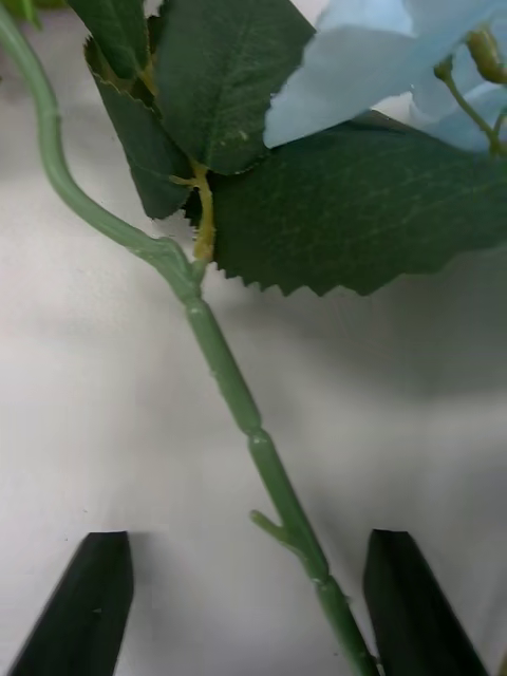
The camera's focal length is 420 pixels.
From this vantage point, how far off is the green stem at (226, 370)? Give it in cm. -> 11.1 cm
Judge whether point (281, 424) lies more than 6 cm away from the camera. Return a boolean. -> True
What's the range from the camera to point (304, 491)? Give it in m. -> 0.109 m
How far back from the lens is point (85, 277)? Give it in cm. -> 11.5 cm
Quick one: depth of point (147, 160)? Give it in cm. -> 9.2 cm
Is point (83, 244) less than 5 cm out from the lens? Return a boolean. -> False
